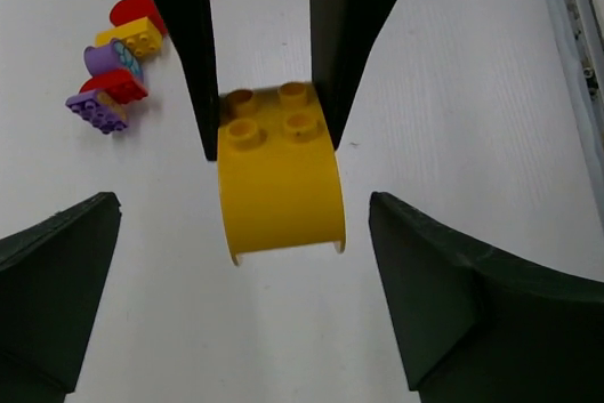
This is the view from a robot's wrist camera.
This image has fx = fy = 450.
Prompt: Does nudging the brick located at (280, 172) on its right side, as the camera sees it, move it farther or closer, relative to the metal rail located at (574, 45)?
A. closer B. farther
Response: B

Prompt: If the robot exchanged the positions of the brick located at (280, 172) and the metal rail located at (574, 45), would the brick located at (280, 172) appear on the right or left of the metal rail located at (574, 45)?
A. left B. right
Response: B

